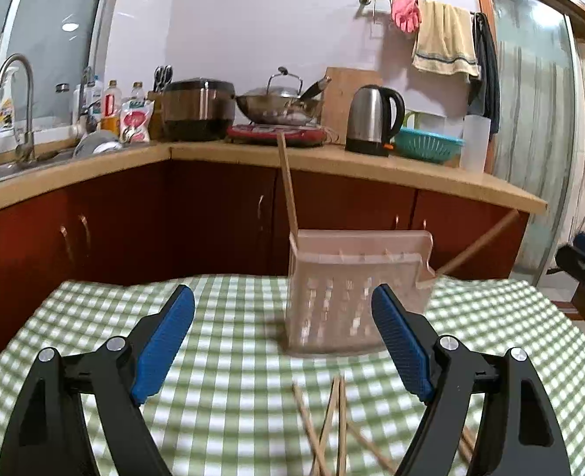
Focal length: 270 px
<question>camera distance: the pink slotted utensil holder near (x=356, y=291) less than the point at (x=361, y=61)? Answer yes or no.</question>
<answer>yes</answer>
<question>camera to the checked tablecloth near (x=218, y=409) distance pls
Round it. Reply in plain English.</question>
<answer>It's 23 centimetres away.</answer>
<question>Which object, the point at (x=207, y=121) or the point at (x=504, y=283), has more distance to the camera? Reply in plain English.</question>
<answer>Looks like the point at (x=207, y=121).</answer>
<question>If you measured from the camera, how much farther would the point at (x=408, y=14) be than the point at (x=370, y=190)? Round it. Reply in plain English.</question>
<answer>Approximately 10 centimetres.</answer>
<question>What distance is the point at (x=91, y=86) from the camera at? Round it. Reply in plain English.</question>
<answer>I'd estimate 65 centimetres.</answer>
